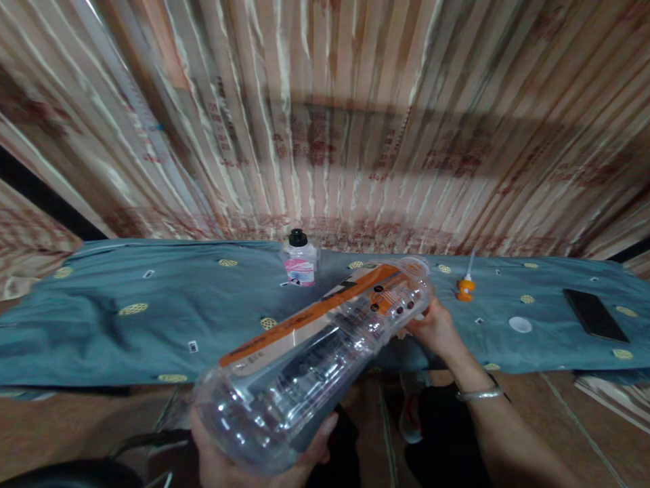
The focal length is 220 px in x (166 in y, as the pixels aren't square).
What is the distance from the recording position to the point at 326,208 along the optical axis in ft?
3.567

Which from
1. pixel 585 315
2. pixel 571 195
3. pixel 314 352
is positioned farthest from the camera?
pixel 571 195

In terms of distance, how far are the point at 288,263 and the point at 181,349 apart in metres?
0.246

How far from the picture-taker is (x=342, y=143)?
2.645 feet

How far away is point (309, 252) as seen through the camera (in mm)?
452

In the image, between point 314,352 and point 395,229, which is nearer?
point 314,352

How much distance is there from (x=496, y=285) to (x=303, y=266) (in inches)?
19.82

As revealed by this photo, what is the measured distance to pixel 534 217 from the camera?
95.3 cm

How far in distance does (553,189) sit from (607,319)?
801 millimetres

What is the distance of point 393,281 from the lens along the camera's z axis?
0.593 feet

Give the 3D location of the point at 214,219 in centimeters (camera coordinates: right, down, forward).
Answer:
(-52.4, -15.6, 114.9)

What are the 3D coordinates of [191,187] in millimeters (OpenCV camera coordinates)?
(-523, -299, 968)

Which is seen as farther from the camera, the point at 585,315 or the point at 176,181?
the point at 176,181

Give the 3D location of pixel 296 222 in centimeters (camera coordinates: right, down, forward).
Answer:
(-13.8, -14.5, 116.0)

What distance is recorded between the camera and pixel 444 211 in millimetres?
980

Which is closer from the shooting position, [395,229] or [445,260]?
[445,260]

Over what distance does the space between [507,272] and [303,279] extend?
56.7cm

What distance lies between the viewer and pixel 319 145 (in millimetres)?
827

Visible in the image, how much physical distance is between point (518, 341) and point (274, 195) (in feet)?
3.502

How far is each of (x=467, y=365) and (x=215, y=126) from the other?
1.048m

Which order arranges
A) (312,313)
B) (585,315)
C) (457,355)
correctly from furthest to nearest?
(585,315) → (457,355) → (312,313)

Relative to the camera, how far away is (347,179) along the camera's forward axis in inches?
37.21

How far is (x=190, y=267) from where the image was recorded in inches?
21.40
